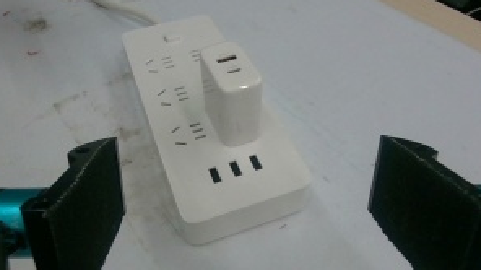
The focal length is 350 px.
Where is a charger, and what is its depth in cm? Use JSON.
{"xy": [229, 95], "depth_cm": 20.1}
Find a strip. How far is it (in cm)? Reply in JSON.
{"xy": [216, 139], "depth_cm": 24.3}
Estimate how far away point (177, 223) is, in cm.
23.9
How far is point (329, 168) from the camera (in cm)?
26.2
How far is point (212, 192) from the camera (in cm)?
21.7
